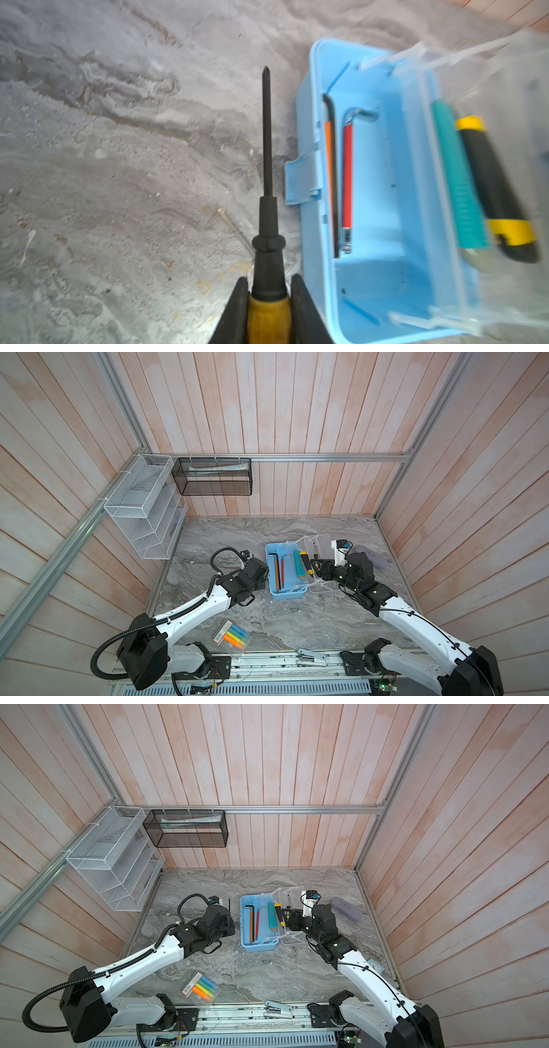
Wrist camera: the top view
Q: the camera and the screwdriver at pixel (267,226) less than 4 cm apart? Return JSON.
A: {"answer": false}
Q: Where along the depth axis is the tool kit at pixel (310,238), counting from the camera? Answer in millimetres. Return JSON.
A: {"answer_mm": 192}
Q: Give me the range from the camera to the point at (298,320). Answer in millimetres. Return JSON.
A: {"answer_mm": 69}
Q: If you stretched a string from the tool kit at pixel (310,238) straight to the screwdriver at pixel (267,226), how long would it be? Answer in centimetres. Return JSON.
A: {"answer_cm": 11}
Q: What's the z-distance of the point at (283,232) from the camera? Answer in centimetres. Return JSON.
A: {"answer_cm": 23}
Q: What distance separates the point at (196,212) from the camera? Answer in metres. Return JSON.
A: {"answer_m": 0.21}
